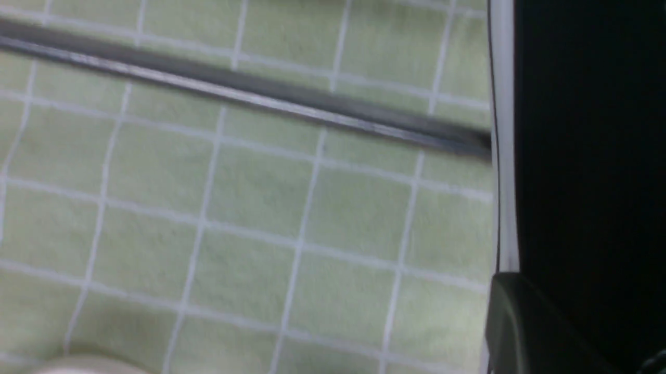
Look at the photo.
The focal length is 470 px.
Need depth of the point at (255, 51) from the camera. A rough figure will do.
23 cm.
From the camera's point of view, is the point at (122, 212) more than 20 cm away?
Yep.
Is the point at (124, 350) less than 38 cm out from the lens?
Yep.
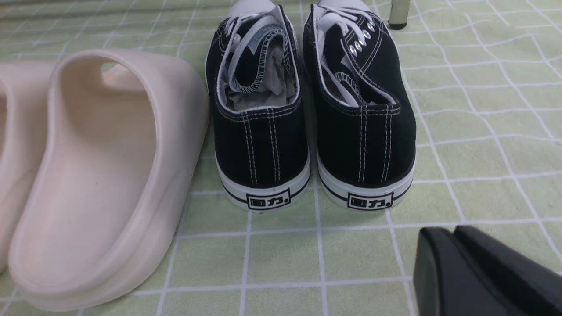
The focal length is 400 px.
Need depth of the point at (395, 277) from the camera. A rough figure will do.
24 cm.
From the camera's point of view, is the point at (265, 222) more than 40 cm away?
Nope.
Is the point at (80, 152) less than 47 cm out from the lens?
Yep.
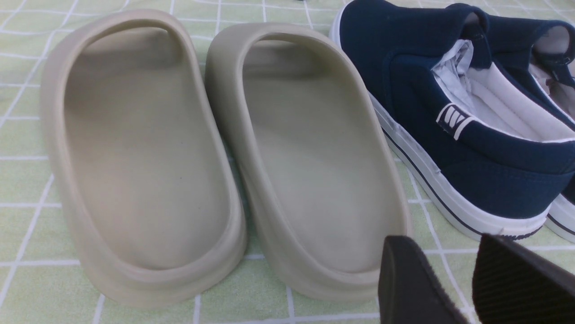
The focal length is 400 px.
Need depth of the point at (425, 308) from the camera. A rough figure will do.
8 cm.
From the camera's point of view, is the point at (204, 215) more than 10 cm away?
Yep.
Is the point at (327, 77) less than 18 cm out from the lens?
Nope.
